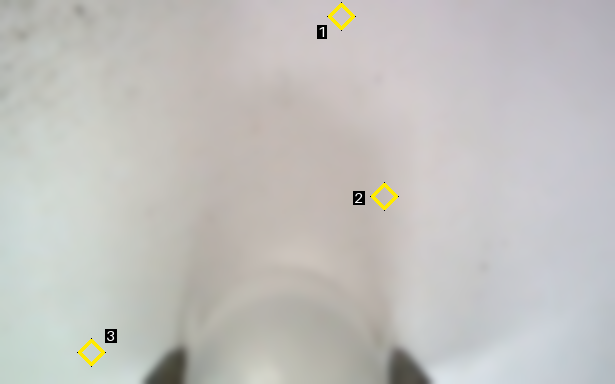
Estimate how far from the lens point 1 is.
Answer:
8.5cm
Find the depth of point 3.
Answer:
9.4cm
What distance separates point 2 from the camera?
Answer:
9.2cm
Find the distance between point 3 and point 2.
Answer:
10.3cm
